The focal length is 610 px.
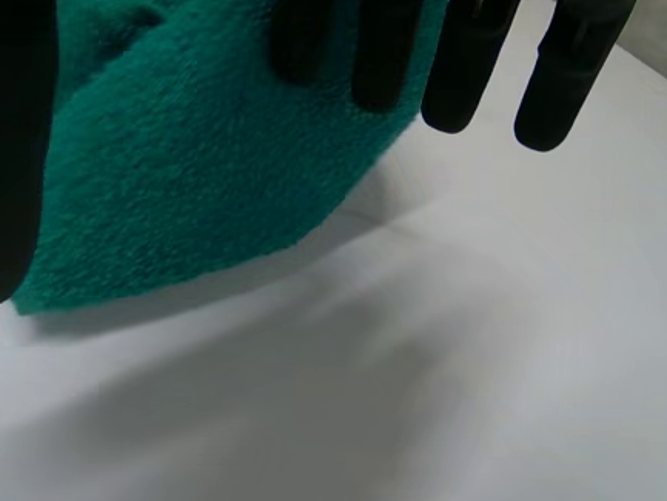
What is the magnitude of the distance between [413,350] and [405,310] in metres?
0.019

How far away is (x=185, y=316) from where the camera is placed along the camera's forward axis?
0.653 ft

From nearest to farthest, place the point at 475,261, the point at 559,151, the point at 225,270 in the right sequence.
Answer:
the point at 225,270 → the point at 475,261 → the point at 559,151

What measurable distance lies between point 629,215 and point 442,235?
0.154 metres

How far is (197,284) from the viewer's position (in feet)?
0.691

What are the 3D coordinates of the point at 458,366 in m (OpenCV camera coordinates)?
(0.047, 0.044, 0.233)

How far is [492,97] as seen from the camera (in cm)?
41.7

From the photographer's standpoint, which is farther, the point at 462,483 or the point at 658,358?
the point at 658,358

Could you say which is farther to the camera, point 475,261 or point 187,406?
point 475,261

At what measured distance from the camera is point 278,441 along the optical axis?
0.182 meters

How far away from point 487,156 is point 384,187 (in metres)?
0.092

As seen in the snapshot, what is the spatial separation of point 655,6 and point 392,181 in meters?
0.483

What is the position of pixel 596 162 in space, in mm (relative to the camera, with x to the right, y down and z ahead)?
(172, -57, 411)

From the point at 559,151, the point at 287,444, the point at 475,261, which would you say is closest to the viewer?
the point at 287,444

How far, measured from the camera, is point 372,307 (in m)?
0.236

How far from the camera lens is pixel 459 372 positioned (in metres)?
0.231

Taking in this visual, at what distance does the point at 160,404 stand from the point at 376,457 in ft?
0.228

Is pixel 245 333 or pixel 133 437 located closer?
pixel 133 437

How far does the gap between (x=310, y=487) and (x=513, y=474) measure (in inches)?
2.96

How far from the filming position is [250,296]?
0.708 ft

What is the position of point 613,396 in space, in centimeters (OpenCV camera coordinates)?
(11.5, 6.0, 25.6)

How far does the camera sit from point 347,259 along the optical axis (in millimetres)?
250

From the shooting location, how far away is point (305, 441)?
0.186 meters
